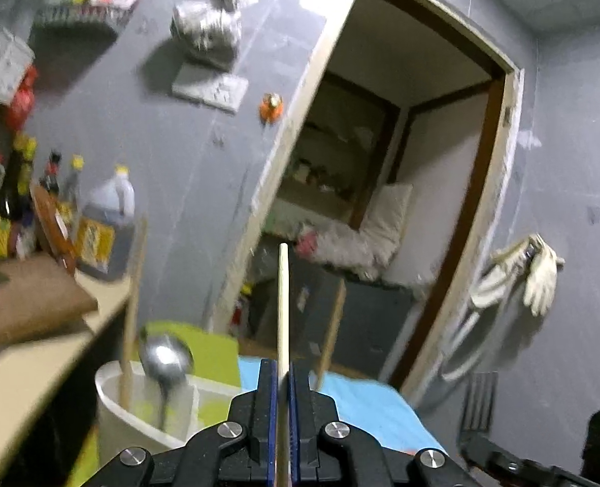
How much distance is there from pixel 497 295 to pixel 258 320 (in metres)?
1.242

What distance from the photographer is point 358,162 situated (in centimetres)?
213.7

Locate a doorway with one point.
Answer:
(379, 250)

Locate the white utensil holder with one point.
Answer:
(135, 418)

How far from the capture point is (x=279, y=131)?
73.2 centimetres

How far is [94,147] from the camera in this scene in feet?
2.009

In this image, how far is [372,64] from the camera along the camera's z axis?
6.244 feet

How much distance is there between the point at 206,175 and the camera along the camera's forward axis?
699 millimetres

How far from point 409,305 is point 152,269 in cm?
111.3

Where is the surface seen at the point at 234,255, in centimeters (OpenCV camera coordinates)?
(-15.8, 2.8, 74.8)

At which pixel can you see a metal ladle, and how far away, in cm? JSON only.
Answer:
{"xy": [166, 359], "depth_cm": 19.9}

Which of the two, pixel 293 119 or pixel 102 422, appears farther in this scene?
pixel 293 119

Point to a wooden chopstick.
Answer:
(282, 301)

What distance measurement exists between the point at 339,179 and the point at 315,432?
2.134 m

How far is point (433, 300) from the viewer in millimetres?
1031

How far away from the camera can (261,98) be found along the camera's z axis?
0.703 meters

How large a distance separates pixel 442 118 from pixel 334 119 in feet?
2.487

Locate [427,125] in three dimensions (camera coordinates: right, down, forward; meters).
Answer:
(0.792, -0.755, 1.742)

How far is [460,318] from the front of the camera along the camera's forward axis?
91.5 centimetres

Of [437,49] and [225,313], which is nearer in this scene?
[225,313]

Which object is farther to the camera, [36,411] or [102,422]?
[36,411]
